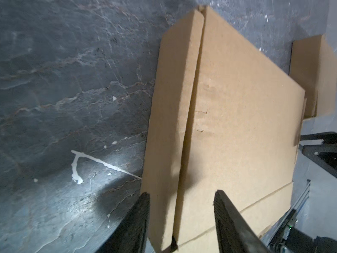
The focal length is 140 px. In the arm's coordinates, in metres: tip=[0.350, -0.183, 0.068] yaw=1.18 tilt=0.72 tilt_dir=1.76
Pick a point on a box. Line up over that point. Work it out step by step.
Box: pixel (232, 110)
Where the gripper would land: (176, 197)
Gap right in the picture ≈ 0.055 m
Gap up in the picture ≈ 0.056 m
Picture right, in the arm's axes = (cos(yaw), sin(yaw)) = (cos(1.18), sin(1.18)) = (0.381, 0.925)
Picture up, in the arm's axes = (-sin(yaw), cos(yaw)) = (-0.925, 0.381)
Move = gap right × picture right + gap up × picture up = 0.055 × (0.381, 0.925) + 0.056 × (-0.925, 0.381) = (-0.031, 0.072) m
New position = tip + move = (0.350, -0.183) + (-0.031, 0.072) = (0.319, -0.111) m
Length of the move = √((-0.031)² + 0.072²) = 0.078 m
Lined up already (within 0.02 m)? 0.078 ≥ 0.02, so no
